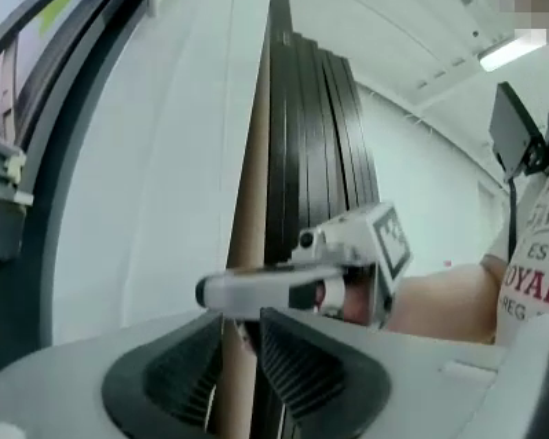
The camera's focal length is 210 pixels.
From the viewpoint of this photo, the spot at column 48, row 204 is 16.9cm away.
From the viewpoint of this photo, the spot at column 198, row 57 is 28.2cm away.
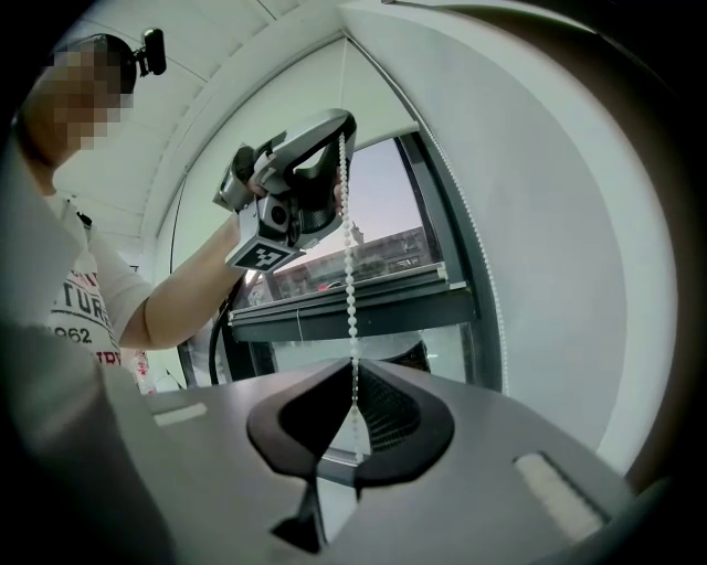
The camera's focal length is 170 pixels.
From the viewpoint of this photo, the spot at column 465, row 301 is 30.6cm away.
From the viewpoint of this photo, the spot at column 314, row 326 is 43.8cm away.
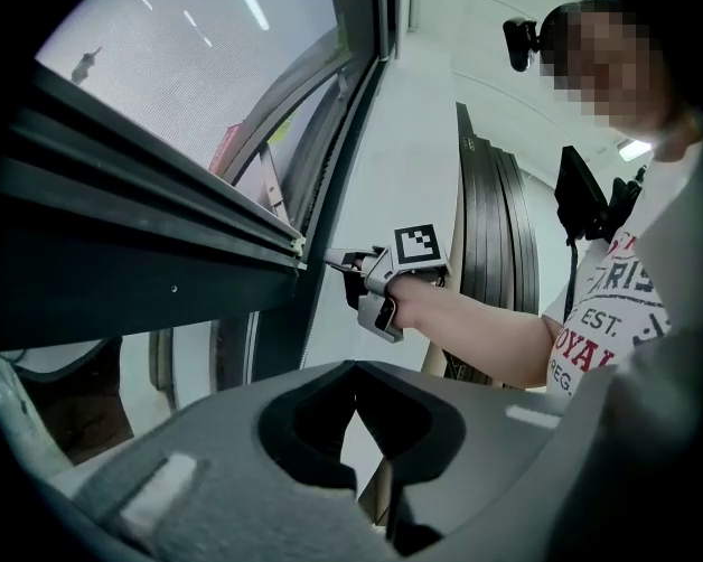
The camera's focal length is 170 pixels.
From the viewpoint of this photo, the spot at column 319, row 187 is 28.7cm away.
From the viewpoint of this photo, the spot at column 394, row 156 is 34.0cm away.
